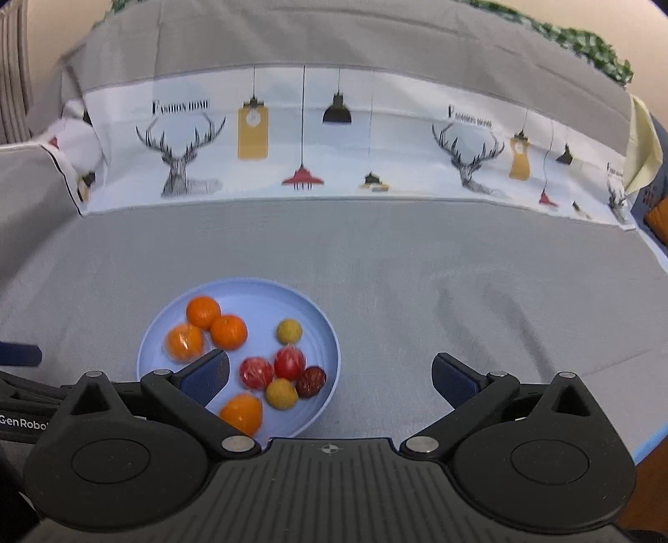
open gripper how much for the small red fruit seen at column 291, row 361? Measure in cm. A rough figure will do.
about 3 cm
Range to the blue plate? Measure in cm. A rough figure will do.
about 34 cm
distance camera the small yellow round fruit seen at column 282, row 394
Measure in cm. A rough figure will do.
about 25 cm
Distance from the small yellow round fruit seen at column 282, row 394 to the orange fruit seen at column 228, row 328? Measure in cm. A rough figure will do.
about 9 cm
